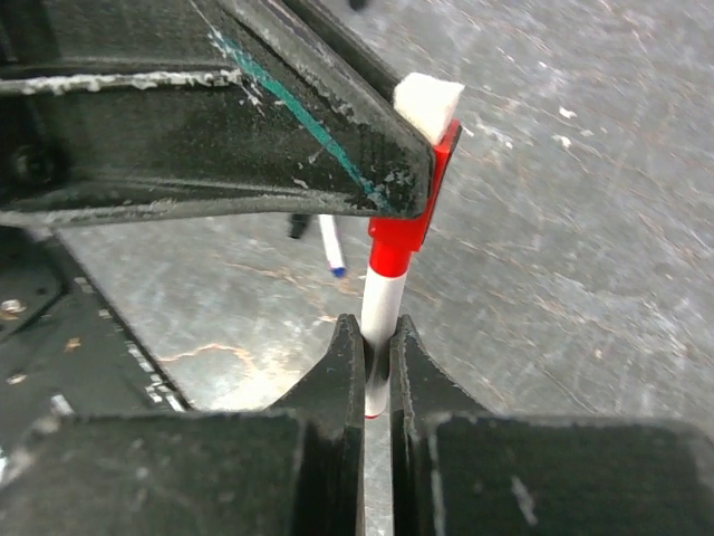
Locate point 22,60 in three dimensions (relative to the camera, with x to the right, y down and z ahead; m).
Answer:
(-0.057, -0.036, 0.086)

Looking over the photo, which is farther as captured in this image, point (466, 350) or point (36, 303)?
point (36, 303)

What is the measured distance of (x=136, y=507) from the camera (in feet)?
0.10

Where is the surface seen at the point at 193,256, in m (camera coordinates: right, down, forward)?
(-0.123, -0.009, 0.373)

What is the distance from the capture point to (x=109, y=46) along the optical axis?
81 millimetres

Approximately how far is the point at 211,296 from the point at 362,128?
308mm

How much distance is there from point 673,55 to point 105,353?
0.48 metres

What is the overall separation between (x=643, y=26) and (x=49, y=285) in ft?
1.65

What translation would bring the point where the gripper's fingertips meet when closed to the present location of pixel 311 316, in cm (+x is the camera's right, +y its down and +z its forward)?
(-3.9, 1.7, 19.7)

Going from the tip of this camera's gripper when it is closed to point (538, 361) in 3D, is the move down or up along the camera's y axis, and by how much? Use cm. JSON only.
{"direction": "down", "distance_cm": 4.5}

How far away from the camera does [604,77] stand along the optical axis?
36.1cm

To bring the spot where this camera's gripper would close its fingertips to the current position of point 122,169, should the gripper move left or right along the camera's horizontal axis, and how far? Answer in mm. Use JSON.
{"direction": "left", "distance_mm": 52}

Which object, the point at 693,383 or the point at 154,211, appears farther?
the point at 693,383

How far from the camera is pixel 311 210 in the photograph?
87mm

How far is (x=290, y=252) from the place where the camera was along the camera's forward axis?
0.36 meters

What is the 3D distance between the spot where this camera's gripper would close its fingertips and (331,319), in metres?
0.20

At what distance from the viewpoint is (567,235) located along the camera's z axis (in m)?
0.33

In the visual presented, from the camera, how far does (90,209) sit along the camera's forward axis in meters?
0.09

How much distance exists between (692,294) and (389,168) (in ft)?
1.06

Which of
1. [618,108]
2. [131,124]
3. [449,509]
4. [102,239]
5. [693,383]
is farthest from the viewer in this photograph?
[102,239]

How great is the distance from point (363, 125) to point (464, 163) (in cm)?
30.0

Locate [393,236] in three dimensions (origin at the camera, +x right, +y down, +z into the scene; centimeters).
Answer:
(0.7, -0.6, 9.5)

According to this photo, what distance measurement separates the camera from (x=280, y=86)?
3.04 inches

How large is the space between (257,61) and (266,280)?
0.29m

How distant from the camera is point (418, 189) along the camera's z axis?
3.17 inches

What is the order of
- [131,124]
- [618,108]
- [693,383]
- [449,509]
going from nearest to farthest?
1. [449,509]
2. [131,124]
3. [693,383]
4. [618,108]

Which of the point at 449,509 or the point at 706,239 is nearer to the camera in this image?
the point at 449,509
